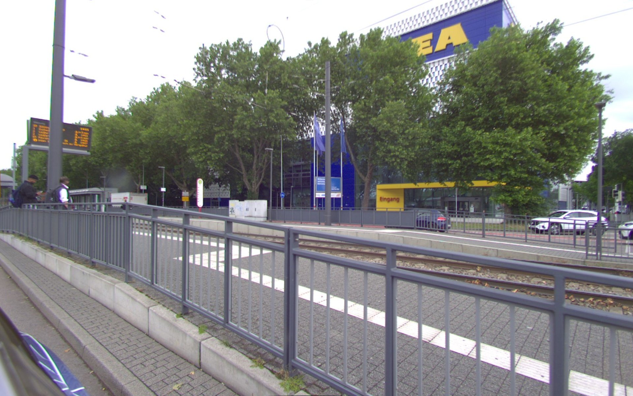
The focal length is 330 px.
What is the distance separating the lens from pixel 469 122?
30202 mm

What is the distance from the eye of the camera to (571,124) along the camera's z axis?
23.9 meters

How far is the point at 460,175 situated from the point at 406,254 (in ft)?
78.3

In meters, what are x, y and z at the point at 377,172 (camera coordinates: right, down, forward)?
(8.12, -2.90, 40.70)

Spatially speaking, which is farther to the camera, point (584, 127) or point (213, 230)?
point (584, 127)

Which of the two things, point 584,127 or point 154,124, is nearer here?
point 584,127

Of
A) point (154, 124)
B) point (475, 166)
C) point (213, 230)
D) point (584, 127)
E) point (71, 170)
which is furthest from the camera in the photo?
point (71, 170)

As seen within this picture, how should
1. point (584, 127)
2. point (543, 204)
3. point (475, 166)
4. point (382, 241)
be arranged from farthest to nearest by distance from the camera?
point (475, 166)
point (543, 204)
point (584, 127)
point (382, 241)

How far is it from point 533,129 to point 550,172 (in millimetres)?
4155

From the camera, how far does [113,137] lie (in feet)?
147

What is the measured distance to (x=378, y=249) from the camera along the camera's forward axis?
37.5ft

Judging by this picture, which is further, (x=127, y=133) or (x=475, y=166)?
(x=127, y=133)

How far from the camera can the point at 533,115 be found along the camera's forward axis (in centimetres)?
2542

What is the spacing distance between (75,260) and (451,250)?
32.5ft

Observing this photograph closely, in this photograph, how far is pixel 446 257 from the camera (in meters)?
9.86

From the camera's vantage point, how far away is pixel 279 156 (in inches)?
1584

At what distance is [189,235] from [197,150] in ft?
71.6

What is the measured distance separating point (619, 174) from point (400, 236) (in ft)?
127

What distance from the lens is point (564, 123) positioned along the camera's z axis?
2434 cm

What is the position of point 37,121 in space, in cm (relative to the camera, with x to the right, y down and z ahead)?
(-847, -227, 1018)

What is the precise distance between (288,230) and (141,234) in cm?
1200

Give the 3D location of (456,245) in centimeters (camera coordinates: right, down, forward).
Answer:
(461, 150, 1050)

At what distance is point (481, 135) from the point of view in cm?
2741
